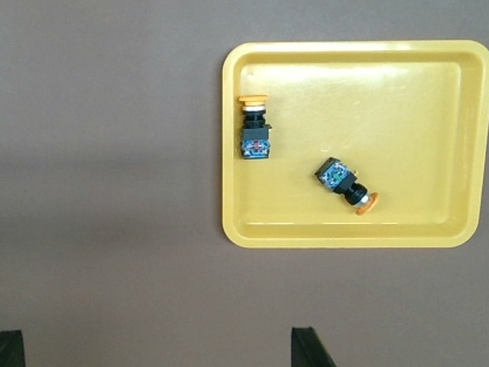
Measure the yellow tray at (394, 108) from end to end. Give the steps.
Physical size ≈ 33.6 cm
Opposite edges: (223, 144), (486, 144)
Size in the image = 486 − 223 = 263 px
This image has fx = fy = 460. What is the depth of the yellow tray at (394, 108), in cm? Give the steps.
Distance from the camera = focal length × physical size / size in the image = 460 × 33.6 / 263 = 58.8 cm
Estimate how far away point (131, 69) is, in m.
0.59
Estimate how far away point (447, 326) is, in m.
0.64
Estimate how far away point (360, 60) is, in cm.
57.8
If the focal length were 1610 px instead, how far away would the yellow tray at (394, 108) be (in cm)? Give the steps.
Distance from the camera = focal length × physical size / size in the image = 1610 × 33.6 / 263 = 205.7 cm
